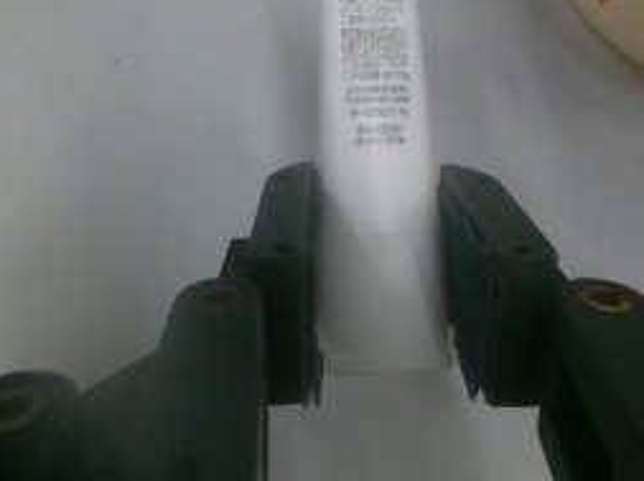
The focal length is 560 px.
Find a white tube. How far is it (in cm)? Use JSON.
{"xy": [383, 327], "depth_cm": 8.2}
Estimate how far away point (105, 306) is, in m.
0.134
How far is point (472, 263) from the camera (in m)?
0.076
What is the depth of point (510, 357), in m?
0.071
